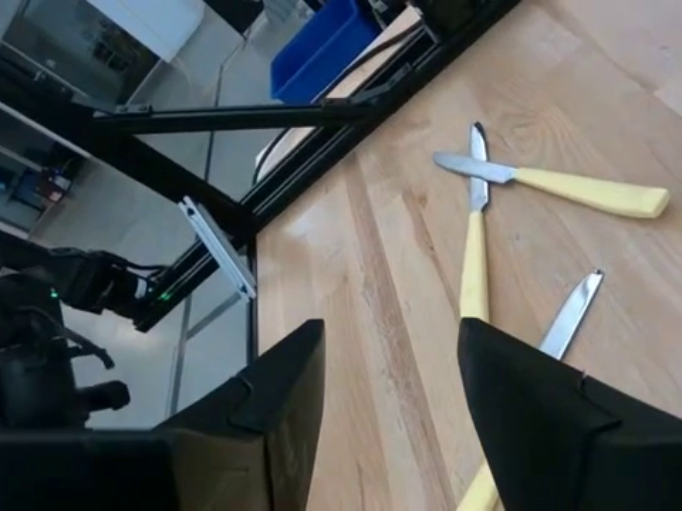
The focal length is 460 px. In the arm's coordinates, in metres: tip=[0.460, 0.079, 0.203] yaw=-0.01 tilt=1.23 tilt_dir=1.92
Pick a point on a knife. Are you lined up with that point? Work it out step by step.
Knife: at (623, 199)
Where the gripper would land if lowered vertically: (670, 495)
Offset right in the picture: about 0.046 m, after correcting for the viewing angle (in raw pixels, the point is left of the landing spot)
Offset up in the picture: about 0.160 m
Picture right, in the arm's axes = (cos(yaw), sin(yaw)) = (cos(-0.01), sin(-0.01)) = (1.000, -0.010)
Picture up, in the arm's axes = (-sin(yaw), cos(yaw)) = (0.010, 1.000)
Move = offset right * picture right + offset up * picture up = 0.046 * (1.000, -0.010) + 0.160 * (0.010, 1.000) = (0.048, 0.160) m
Goal = tip + move = (0.460, 0.079) + (0.048, 0.160) = (0.508, 0.239) m
Distance to move = sqrt(0.048^2 + 0.160^2) = 0.167 m
Lined up (within 0.02 m)? 0.167 >= 0.02, so no
